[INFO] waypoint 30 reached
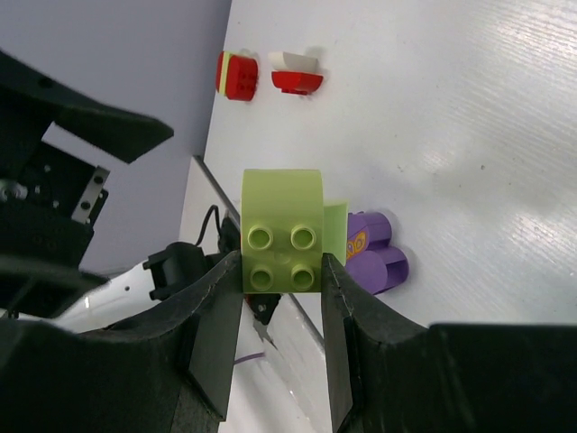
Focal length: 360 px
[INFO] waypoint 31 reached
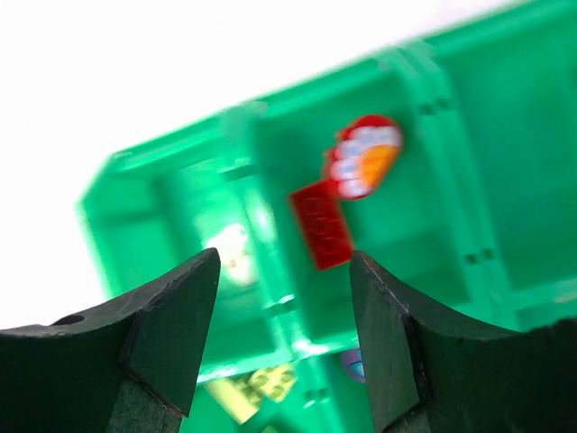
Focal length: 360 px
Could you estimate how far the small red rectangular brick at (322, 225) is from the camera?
I'd estimate 26.8 cm.
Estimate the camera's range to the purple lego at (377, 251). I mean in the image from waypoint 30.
32.3 cm or so.
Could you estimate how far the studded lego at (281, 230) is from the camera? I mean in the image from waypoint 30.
Roughly 13.5 cm.
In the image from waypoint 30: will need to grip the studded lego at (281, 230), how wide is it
It's about 3.1 cm across.
